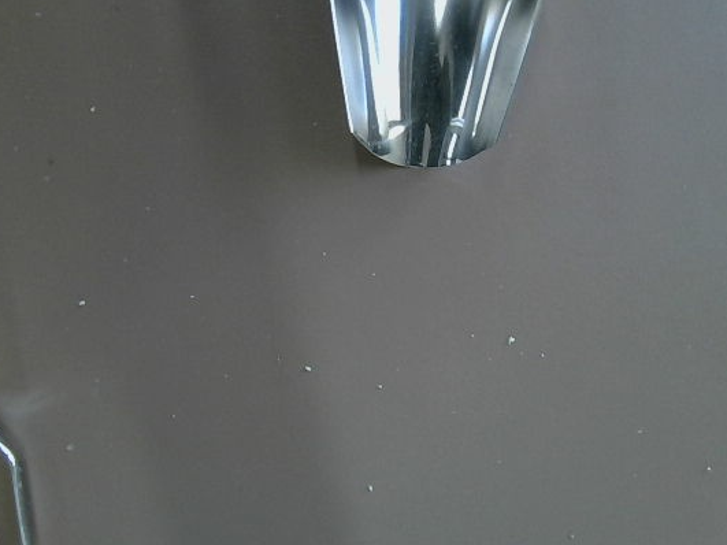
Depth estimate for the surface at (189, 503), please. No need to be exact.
13 inches

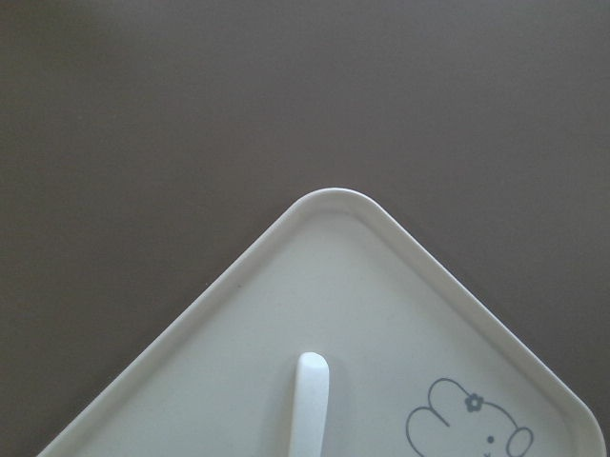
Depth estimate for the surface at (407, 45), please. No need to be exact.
11 inches

